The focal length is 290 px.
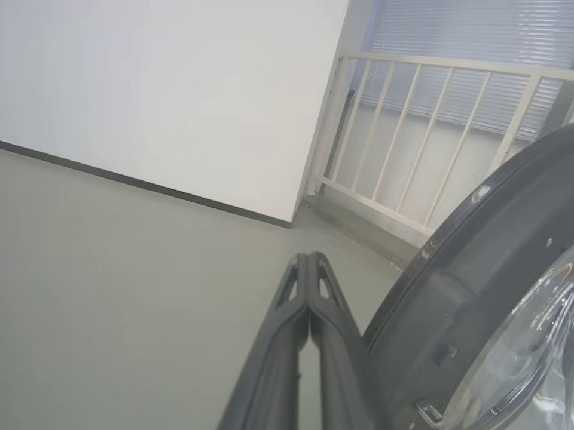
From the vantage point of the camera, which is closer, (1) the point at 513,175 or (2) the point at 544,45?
(1) the point at 513,175

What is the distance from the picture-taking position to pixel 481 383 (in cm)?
20.5

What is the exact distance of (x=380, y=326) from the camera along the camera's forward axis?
0.170 metres

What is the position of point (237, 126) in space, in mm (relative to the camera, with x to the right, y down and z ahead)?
(-230, -422, 1411)

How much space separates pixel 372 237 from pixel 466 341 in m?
1.308

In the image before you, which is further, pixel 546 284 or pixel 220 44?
pixel 220 44

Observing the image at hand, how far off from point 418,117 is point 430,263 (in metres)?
1.383

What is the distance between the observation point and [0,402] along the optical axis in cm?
56.5

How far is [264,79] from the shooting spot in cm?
132.7

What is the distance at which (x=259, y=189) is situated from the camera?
150.2 centimetres

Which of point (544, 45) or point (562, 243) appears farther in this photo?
point (544, 45)

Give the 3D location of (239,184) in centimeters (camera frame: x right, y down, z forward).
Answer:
(-23.4, -15.1, 150.7)

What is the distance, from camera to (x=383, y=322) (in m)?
0.168

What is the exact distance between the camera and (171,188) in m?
1.568

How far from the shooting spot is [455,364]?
0.184 metres

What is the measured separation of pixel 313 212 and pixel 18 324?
4.501 feet

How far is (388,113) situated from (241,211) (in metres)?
0.915

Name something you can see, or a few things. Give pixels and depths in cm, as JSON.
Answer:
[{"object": "cream railing", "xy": [424, 131], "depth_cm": 131.0}, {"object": "white wall panel", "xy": [143, 89], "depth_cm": 139.3}]
